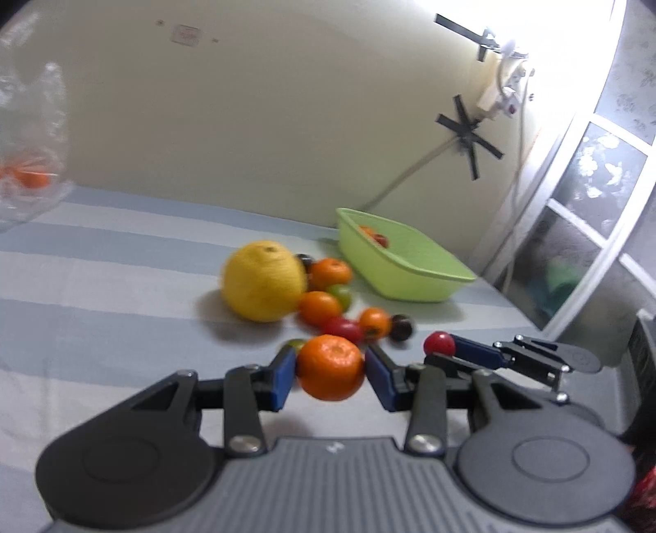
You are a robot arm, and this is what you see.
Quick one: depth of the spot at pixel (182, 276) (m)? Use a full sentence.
The camera sees the spot at pixel (182, 276) at a depth of 0.239 meters.
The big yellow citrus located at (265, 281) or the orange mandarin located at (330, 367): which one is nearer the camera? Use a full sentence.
Of the big yellow citrus located at (265, 281) and the orange mandarin located at (330, 367), nearest the camera position is the orange mandarin.
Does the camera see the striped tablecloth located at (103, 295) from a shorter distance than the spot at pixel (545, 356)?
yes
